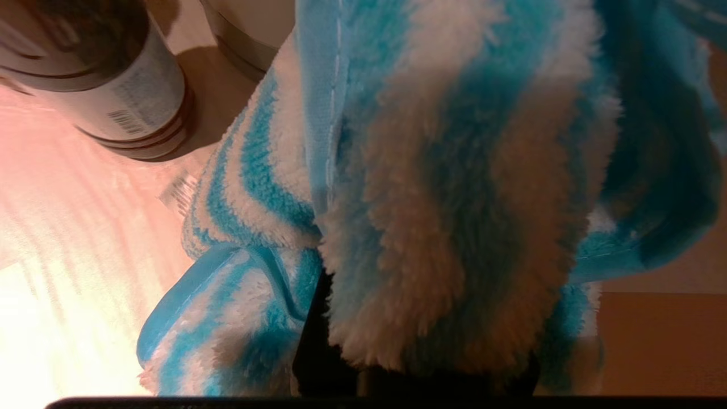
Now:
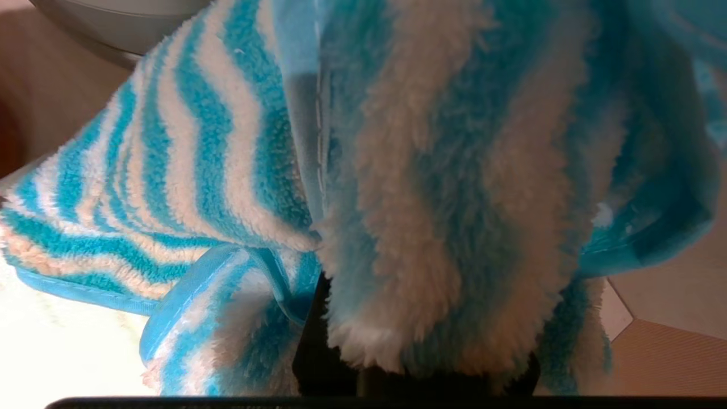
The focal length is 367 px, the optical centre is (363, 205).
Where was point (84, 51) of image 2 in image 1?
[235, 73]
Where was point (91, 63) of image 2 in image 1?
[238, 80]
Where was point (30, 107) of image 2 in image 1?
[198, 102]
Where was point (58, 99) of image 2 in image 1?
[215, 99]
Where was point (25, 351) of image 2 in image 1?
[171, 252]
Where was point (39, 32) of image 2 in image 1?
[211, 60]
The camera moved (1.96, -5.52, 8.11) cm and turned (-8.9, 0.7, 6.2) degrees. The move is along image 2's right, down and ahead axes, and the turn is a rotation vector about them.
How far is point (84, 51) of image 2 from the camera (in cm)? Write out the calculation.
Match in image 1: (235, 73)
Lens distortion: small
Corrected for the turn = (235, 73) rotated by (8.9, -0.7, -6.2) degrees = (203, 20)
Disparity in x = 203 - 84 = 119 px
Pixels from centre = 203 - 363 = -160 px
Depth = (focal length · move right - pixels from centre · move ahead) / disparity = (367 · 1.96 - (-160) · 8.11) / 119 = (719.32 - (-1297.6)) / 119 = 2016.92 / 119 = 16.9 cm
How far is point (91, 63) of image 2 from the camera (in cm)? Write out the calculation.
Match in image 1: (238, 80)
Lens distortion: small
Corrected for the turn = (238, 80) rotated by (8.9, -0.7, -6.2) degrees = (208, 28)
Disparity in x = 208 - 91 = 117 px
Pixels from centre = 208 - 363 = -155 px
Depth = (focal length · move right - pixels from centre · move ahead) / disparity = (367 · 1.96 - (-155) · 8.11) / 117 = (719.32 - (-1257.05)) / 117 = 1976.37 / 117 = 16.9 cm
